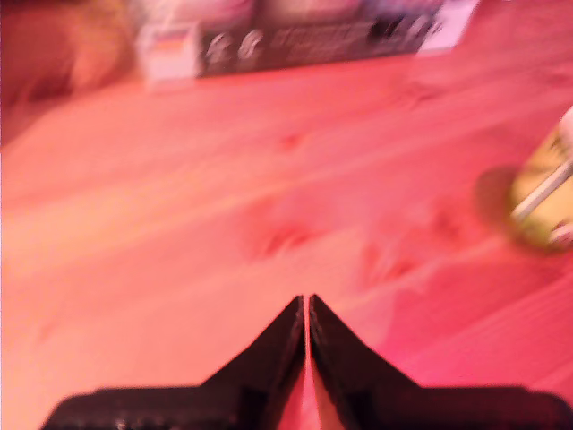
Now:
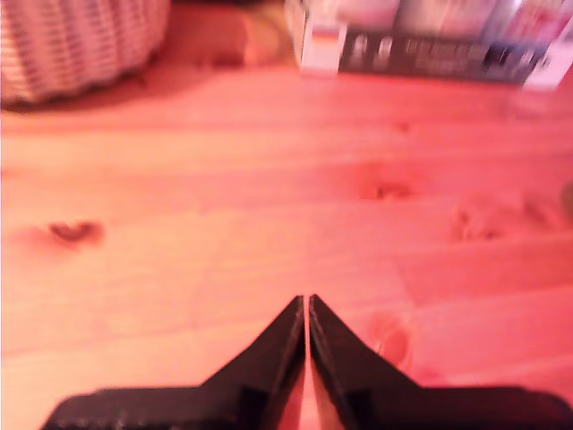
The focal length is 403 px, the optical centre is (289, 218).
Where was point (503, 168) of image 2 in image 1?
[408, 173]
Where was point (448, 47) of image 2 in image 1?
[327, 30]
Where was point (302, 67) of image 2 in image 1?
[151, 80]
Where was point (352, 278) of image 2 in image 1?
hidden
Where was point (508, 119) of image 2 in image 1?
[406, 104]
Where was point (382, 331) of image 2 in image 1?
out of view
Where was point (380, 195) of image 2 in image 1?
[274, 247]
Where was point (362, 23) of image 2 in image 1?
[217, 20]
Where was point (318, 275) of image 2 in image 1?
hidden
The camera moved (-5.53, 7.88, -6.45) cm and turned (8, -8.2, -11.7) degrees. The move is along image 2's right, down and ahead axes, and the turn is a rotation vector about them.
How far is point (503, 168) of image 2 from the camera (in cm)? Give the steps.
Same point in image 1: (408, 173)
Lens distortion: small
Without the rotation = (408, 173) rotated by (-8, 8.2, 11.7) degrees = (475, 261)
Disparity in y = 261 - 168 = 93 px
Pixels from centre = 261 - 218 = 43 px
Depth = (focal length * move down - pixels from centre * move ahead) / disparity = (403 * 7.88 - 43 * (-6.45)) / 93 = (3175.64 - (-277.35)) / 93 = 3452.99 / 93 = 37.1 cm
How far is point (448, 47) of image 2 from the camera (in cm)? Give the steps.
Same point in image 1: (327, 30)
Lens distortion: small
Without the rotation = (327, 30) rotated by (-8, 8.2, 11.7) degrees = (414, 107)
Disparity in y = 107 - 47 = 60 px
Pixels from centre = 107 - 218 = -111 px
Depth = (focal length * move down - pixels from centre * move ahead) / disparity = (403 * 7.88 - (-111) * (-6.45)) / 60 = (3175.64 - 715.95) / 60 = 2459.69 / 60 = 41.0 cm
